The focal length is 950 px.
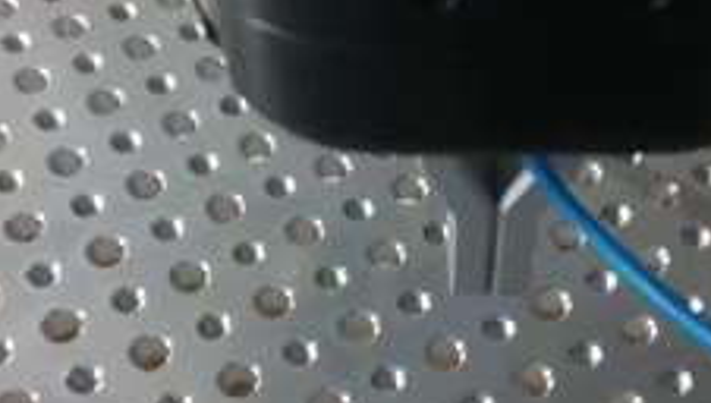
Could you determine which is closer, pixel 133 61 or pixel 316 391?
pixel 316 391

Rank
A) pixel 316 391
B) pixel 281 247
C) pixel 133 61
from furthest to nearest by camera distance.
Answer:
pixel 133 61
pixel 281 247
pixel 316 391

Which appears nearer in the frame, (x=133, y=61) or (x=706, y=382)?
(x=706, y=382)

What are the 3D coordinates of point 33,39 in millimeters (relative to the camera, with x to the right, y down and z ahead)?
(-84, -42, 258)

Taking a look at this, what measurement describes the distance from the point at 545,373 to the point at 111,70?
135 mm

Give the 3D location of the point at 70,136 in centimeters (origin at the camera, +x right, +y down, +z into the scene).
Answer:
(-6.9, -1.6, 24.0)

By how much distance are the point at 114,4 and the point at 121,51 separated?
0.058 feet

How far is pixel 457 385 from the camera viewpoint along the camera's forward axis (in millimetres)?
205

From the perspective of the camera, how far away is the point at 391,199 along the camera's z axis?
0.761ft

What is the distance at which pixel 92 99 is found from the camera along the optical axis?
0.816ft

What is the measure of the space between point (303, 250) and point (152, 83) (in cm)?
6.5

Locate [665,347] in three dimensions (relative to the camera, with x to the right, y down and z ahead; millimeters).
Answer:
(70, 33, 211)

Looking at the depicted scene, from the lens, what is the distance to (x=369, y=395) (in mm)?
203

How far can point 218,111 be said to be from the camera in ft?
0.807

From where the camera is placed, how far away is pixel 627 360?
20.8cm

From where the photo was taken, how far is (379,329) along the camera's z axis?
0.212m

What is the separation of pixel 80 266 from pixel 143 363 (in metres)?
0.027

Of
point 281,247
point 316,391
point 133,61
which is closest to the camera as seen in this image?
point 316,391

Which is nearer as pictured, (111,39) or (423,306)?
(423,306)

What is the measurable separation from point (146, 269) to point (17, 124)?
5.4cm

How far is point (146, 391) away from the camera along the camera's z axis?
20.3 cm

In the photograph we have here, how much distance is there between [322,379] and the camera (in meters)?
0.205

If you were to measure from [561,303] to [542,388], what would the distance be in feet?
0.072
